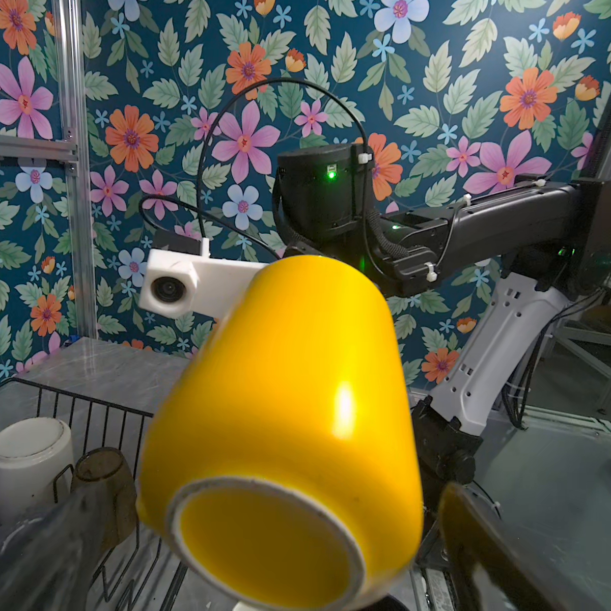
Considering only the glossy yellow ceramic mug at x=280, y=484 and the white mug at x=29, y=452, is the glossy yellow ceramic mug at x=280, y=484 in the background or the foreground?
the foreground

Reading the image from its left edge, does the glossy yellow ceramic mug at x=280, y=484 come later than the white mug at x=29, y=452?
yes

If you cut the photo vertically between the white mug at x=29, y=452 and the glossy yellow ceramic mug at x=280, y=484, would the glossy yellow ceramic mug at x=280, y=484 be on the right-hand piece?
yes

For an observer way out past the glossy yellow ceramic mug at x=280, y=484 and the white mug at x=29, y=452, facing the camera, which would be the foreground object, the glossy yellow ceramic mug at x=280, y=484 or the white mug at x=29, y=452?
the white mug

